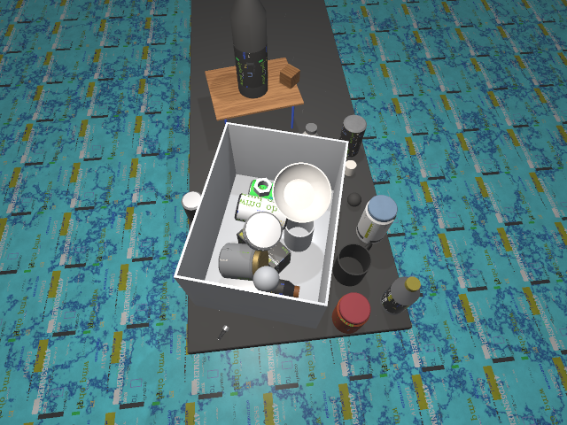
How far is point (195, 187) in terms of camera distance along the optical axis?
1064 millimetres

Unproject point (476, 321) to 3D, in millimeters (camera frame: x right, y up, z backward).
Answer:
(789, -448, -1501)

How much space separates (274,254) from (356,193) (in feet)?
1.00

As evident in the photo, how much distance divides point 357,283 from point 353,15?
2.14 m

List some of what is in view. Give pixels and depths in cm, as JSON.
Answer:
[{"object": "mug", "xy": [353, 264], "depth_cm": 95.7}, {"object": "block", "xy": [290, 76], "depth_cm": 105.2}, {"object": "jar", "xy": [376, 219], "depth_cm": 86.9}, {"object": "bowl", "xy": [301, 192], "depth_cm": 86.4}]

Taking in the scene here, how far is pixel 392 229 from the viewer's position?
1692 mm

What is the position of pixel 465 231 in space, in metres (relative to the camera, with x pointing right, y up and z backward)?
(0.841, -0.088, -1.695)

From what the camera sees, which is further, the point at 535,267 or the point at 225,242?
the point at 535,267

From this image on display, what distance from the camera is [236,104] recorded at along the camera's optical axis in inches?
41.53

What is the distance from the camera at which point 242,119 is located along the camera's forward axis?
118.9 cm

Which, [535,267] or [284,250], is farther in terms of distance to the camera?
[535,267]

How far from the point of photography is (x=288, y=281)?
895mm

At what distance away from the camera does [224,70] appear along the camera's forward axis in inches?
44.06

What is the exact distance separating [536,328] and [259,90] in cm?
144.2

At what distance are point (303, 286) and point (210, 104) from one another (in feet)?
2.24

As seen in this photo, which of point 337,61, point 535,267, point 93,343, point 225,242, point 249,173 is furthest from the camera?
point 535,267

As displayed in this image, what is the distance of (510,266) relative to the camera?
161.7 cm

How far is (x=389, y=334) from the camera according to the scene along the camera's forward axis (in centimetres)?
147.1
